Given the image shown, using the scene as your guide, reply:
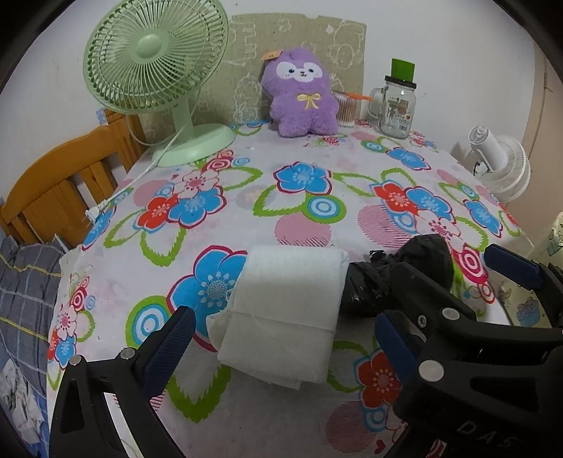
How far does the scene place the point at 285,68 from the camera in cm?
31.2

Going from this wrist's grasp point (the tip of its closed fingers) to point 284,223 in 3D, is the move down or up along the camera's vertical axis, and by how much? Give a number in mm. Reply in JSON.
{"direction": "up", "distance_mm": 57}

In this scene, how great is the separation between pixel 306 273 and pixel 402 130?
436mm

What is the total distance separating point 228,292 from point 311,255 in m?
0.075

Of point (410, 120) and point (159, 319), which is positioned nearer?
point (159, 319)

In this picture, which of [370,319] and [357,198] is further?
[357,198]

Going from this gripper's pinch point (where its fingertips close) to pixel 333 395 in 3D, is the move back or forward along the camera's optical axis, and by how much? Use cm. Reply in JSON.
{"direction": "back", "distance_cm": 1.9}

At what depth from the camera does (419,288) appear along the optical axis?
0.078m

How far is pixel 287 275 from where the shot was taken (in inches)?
5.09

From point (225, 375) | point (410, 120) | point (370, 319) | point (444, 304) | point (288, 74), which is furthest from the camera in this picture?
point (410, 120)

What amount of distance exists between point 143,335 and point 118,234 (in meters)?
0.149

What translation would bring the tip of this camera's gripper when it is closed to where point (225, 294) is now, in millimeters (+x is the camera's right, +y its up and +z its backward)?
(-46, -3, -34)

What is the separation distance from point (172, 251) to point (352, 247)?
0.172 m

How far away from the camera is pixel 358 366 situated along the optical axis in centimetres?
12.3

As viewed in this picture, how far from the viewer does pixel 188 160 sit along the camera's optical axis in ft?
1.053

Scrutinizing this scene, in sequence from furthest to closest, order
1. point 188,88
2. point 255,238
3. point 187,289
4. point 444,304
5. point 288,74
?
point 288,74 → point 188,88 → point 255,238 → point 187,289 → point 444,304

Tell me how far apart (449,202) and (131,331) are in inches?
15.80

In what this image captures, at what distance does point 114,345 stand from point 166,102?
30.8 cm

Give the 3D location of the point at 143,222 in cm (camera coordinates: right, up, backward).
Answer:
(-17.2, 3.0, -22.5)

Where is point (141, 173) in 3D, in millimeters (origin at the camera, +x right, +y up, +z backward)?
(-258, 132, -315)

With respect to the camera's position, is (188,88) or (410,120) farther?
(410,120)

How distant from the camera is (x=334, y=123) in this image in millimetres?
362

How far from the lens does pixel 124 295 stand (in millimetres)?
159

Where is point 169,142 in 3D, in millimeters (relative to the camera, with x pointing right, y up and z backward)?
(-218, 198, -338)

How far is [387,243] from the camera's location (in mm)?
193

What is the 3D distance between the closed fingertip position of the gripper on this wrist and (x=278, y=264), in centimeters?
2.4

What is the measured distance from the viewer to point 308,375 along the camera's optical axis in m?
0.096
